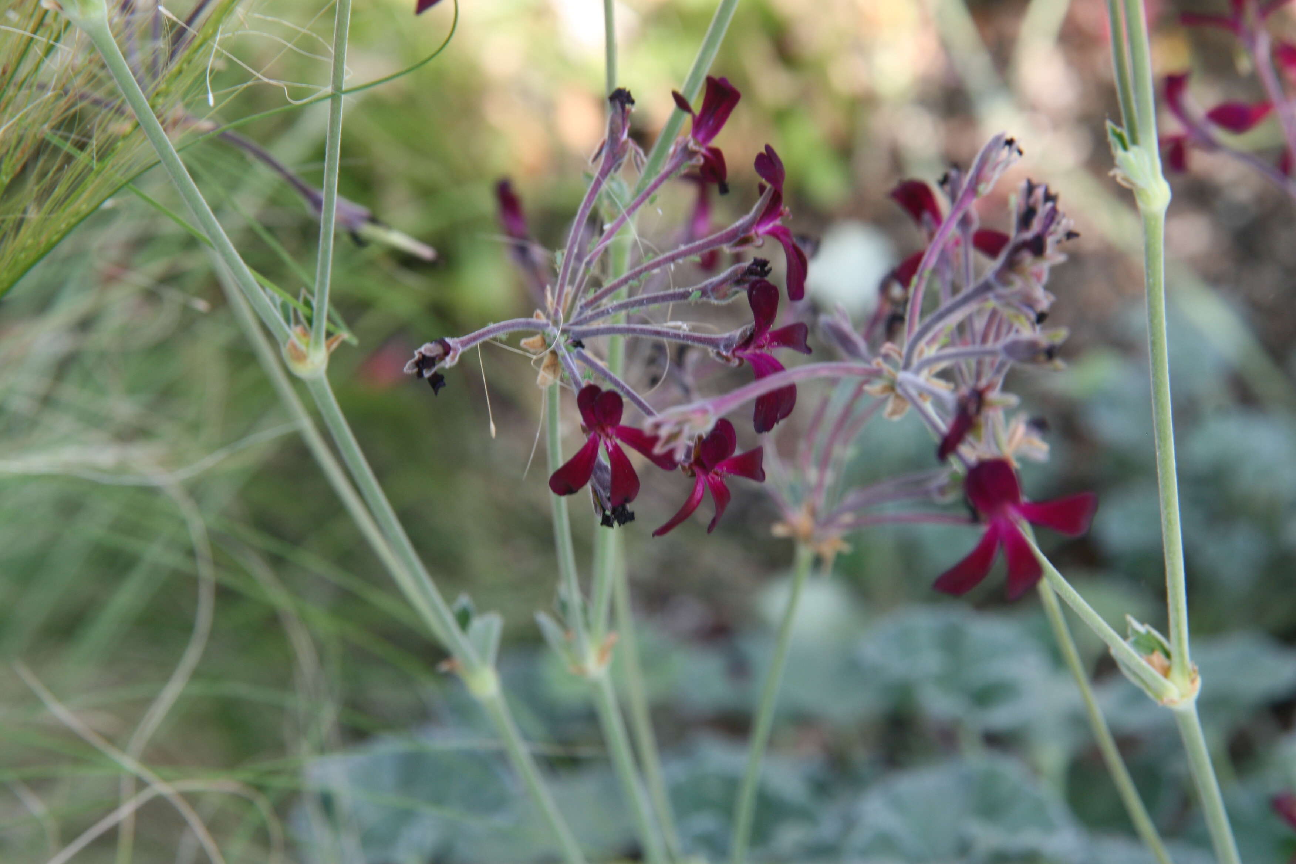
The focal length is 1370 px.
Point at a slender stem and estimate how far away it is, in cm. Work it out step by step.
Pixel: (1167, 447)
Edges: (1151, 214), (1182, 684)
Size in the image = √((1182 - 1151)² + (684 - 214)²) = 471 px
Actual size ≈ 7.5 cm
Depth = focal length · actual size / size in the image = 1370 · 7.5 / 471 = 21.8 cm
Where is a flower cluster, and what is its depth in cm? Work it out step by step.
Pixel: (923, 376)
Edges: (830, 554), (1020, 151)
Size in the image = √((1020 - 830)² + (554 - 151)²) = 446 px
Actual size ≈ 7.1 cm
Depth = focal length · actual size / size in the image = 1370 · 7.1 / 446 = 21.8 cm
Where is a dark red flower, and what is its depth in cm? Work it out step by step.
Pixel: (1005, 529)
Edges: (937, 590), (1092, 492)
Size in the image = √((1092 - 937)² + (590 - 492)²) = 183 px
Actual size ≈ 2.7 cm
Depth = focal length · actual size / size in the image = 1370 · 2.7 / 183 = 20.2 cm
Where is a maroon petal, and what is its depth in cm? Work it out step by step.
Pixel: (1062, 513)
Edges: (1018, 512), (1097, 509)
Size in the image = √((1097 - 1018)² + (512 - 509)²) = 79 px
Actual size ≈ 1.2 cm
Depth = focal length · actual size / size in the image = 1370 · 1.2 / 79 = 20.8 cm
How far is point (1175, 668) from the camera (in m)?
0.23
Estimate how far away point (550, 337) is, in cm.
20.7
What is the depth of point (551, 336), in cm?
20.7
